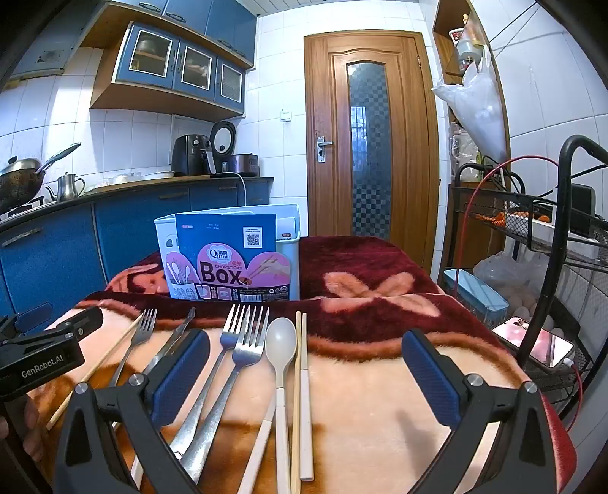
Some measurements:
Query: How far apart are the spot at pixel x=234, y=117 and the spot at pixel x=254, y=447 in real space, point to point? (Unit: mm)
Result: 1936 mm.
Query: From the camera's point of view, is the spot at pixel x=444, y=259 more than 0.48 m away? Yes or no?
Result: Yes.
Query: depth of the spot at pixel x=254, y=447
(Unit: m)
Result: 0.100 m.
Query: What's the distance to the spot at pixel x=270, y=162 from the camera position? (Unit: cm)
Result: 154.5 cm.
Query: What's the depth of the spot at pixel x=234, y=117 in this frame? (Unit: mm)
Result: 1496 mm.
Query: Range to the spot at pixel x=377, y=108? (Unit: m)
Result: 1.191 m.
